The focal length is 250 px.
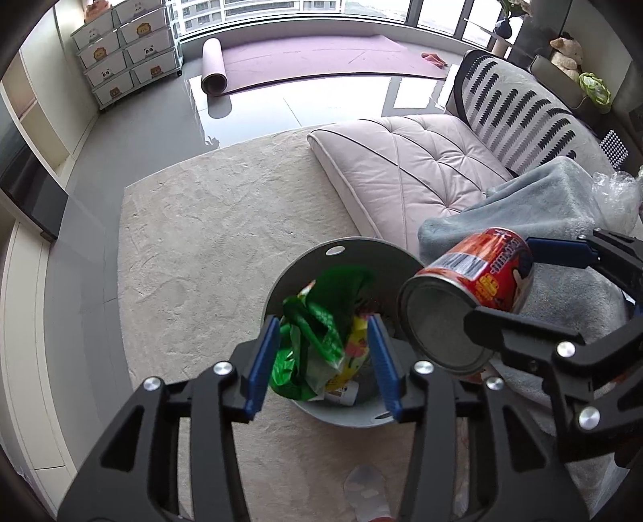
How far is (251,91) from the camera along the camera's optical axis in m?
0.936

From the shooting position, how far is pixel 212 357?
482mm

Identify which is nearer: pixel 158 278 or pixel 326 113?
pixel 158 278

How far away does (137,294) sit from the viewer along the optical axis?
520 millimetres

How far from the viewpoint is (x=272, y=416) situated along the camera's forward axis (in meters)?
0.440

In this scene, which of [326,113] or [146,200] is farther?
[326,113]

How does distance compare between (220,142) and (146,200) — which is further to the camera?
(220,142)

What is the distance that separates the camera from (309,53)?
1173mm

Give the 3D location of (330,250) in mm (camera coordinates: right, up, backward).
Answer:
(10, 13, -316)

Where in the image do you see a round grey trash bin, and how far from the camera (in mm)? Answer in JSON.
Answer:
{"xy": [354, 257], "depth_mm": 335}

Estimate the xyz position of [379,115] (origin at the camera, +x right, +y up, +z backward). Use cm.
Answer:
(23.2, 59.8, -87.3)

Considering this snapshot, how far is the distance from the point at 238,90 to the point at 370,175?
0.888 metres

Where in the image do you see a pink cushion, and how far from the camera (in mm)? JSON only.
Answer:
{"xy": [406, 169], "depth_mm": 603}

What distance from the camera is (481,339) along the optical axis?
8.4cm

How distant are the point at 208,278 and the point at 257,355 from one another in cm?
53.4

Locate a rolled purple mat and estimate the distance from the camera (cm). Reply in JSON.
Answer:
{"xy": [215, 68], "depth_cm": 85.2}

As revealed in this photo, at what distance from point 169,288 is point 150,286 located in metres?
0.063

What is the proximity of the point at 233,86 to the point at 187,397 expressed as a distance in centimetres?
133.5

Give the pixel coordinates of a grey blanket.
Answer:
[563,225]

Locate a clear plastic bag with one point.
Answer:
(615, 201)

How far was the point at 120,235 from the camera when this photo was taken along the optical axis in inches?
23.02

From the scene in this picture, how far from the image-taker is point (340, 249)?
12.68 inches
